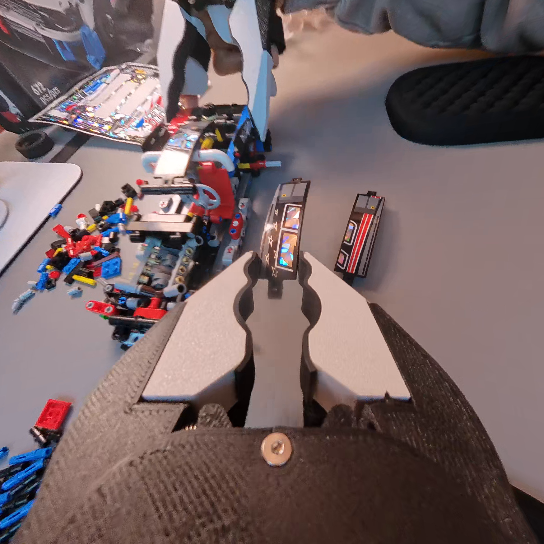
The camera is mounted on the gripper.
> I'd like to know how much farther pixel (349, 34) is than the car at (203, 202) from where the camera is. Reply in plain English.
Relative to the camera, pixel (349, 34) is deeper than the car at (203, 202) by 0.224 m.
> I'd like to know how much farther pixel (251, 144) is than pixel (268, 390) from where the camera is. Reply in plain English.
Relative to the camera, pixel (251, 144) is deeper than pixel (268, 390) by 0.086 m.
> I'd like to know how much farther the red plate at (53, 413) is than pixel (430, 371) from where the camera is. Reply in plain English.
Relative to the camera, the red plate at (53, 413) is deeper than pixel (430, 371) by 0.103 m.
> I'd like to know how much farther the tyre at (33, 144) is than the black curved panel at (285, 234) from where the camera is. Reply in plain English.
Relative to the camera, the tyre at (33, 144) is deeper than the black curved panel at (285, 234) by 0.197 m.
